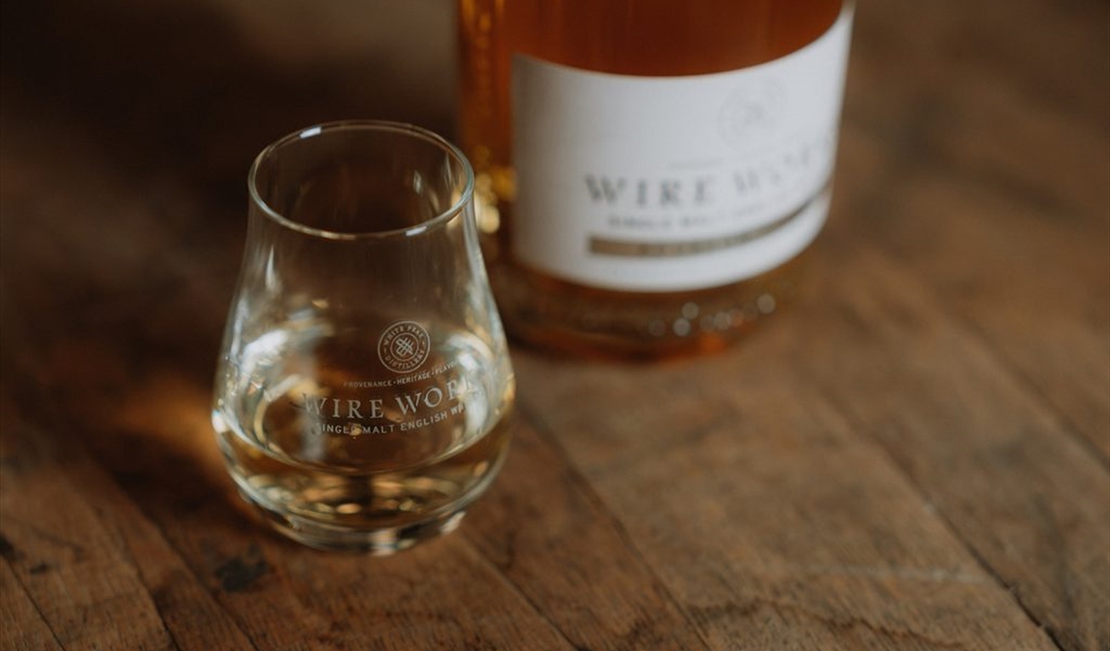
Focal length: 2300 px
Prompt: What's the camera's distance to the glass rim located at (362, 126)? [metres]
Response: 0.528 m.

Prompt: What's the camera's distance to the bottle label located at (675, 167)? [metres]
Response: 0.563 m.

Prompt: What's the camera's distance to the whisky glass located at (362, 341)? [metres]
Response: 0.528 m.

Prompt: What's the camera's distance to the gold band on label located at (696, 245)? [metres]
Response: 0.578 m.

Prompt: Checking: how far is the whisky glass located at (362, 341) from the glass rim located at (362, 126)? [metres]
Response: 0.049 m.

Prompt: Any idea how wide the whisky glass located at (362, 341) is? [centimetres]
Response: 6.3 cm.

